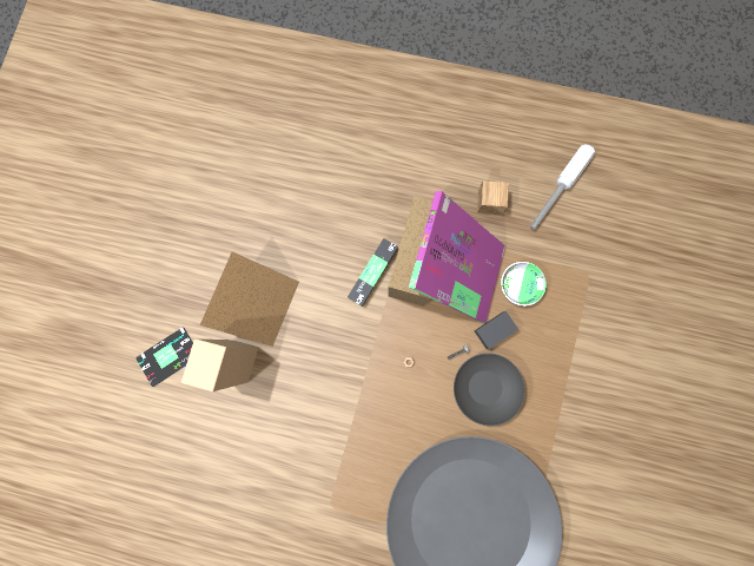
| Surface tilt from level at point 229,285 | 49 degrees |
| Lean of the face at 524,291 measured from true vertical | 90 degrees |
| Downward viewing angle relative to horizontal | 82 degrees |
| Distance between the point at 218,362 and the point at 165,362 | 190 mm |
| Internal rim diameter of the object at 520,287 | 63 mm |
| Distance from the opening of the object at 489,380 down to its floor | 23 mm |
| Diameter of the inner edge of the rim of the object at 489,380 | 99 mm |
